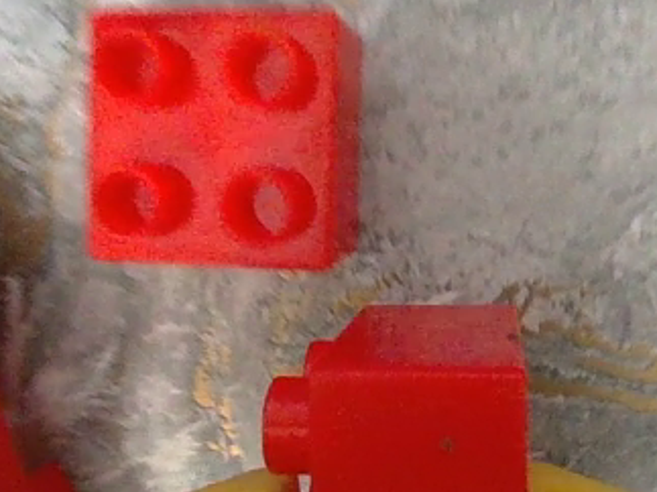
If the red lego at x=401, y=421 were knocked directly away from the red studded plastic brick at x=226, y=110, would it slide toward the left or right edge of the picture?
right
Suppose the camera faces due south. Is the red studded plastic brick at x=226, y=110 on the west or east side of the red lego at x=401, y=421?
east
